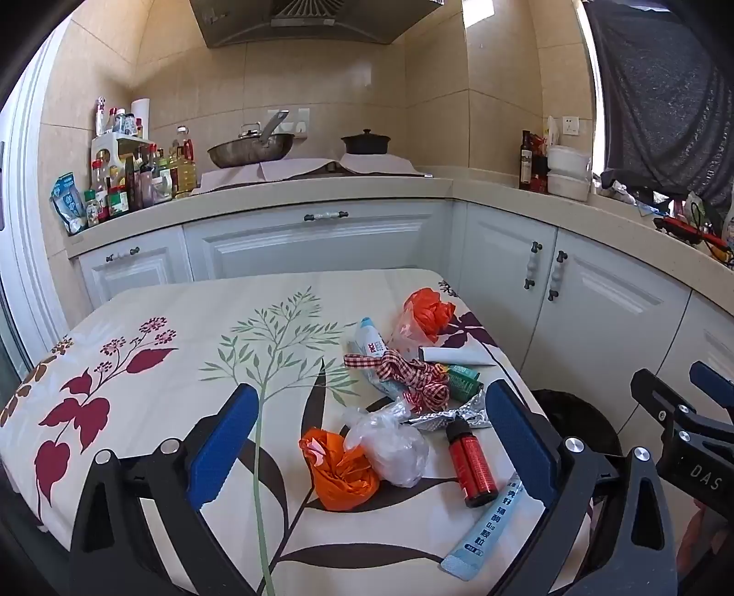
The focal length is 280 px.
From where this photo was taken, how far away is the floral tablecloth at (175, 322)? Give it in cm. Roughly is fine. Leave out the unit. 38
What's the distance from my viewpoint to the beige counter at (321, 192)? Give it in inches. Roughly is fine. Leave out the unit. 27
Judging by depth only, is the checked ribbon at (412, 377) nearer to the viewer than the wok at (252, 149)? yes
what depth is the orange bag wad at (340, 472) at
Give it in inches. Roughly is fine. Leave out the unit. 6
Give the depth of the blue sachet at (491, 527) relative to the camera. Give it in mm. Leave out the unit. 130
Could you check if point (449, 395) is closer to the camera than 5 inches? no
